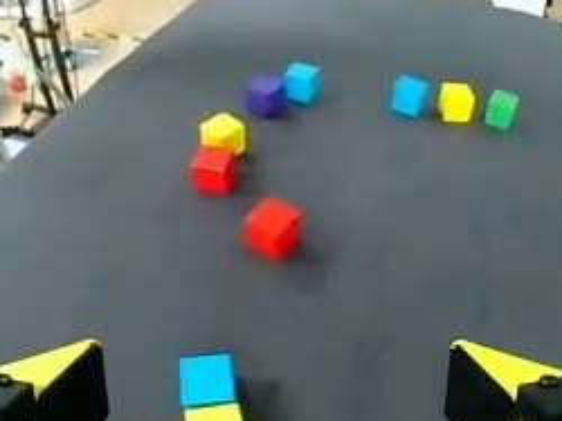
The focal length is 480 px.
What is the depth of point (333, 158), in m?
0.444
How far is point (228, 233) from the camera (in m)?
0.375
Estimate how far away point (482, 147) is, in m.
0.461
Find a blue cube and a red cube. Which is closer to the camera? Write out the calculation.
Blue cube: at (205, 377), depth ≈ 25.0 cm
Red cube: at (270, 226), depth ≈ 34.0 cm
Comparison: 25.0 < 34.0
Closer: blue cube
